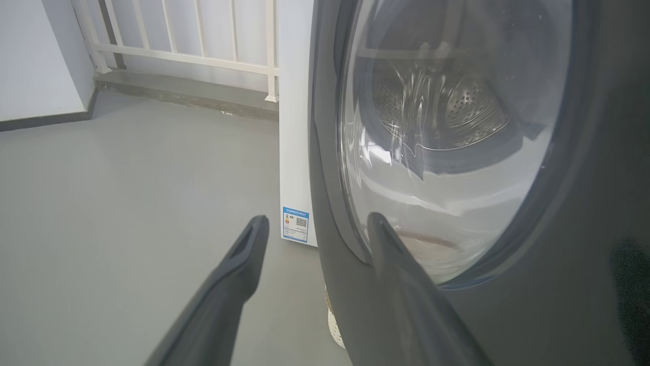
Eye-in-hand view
Q: Along the viewing direction, how far away is pixel (74, 121), in inches? Return JSON.
A: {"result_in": 44.0}
Q: Where along the depth axis is pixel (61, 220), counting from the camera, in inches? Return JSON.
A: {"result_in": 26.0}
Q: I wonder if pixel (210, 248) is further away from the camera than pixel (238, 176). Return JSON.
A: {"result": false}
Q: For this image, determine the depth of pixel (98, 172). I need it in inches. Return JSON.
A: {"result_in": 32.8}
Q: Pixel (155, 305) and pixel (238, 176): distance, in inches? Return JSON.
A: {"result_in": 18.0}
Q: Between pixel (98, 172) and pixel (61, 220), how far is it, in inches? Return JSON.
A: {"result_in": 8.8}
Q: As seen in the photo, which lies farther from the camera: pixel (155, 305) or pixel (259, 53)? Return JSON.
A: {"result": "pixel (259, 53)"}
Q: how far pixel (74, 121) from pixel (259, 53)
I need it in inches. Return JSON.
A: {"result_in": 36.1}
